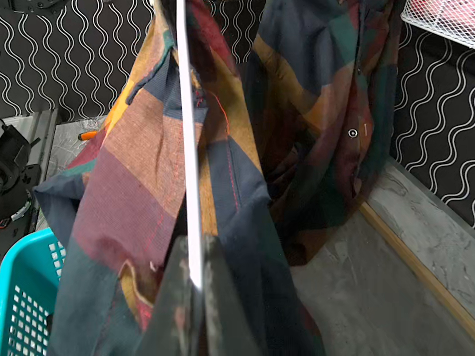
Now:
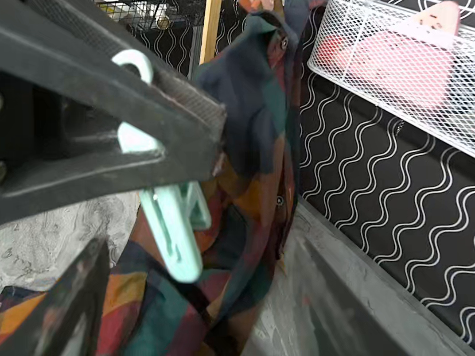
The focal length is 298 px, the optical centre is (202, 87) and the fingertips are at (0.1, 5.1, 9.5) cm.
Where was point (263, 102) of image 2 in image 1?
[327, 28]
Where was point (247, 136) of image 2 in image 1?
[309, 57]
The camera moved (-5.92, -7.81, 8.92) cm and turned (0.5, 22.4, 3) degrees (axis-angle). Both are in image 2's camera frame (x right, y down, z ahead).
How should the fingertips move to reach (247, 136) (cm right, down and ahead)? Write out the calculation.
In image 1: (309, 57)
Lens distortion: small, but non-square pixels can throw off triangulation
Depth ≈ 28.4 cm
Right of the camera ≈ 4.3 cm
Down from the camera ≈ 4.4 cm
Offset = (right, down, depth) - fingertips = (4.3, 4.4, 28.4) - (0.1, 5.1, 9.5) = (4.2, -0.7, 18.9) cm
If I closed now, would that point be between the fingertips? no
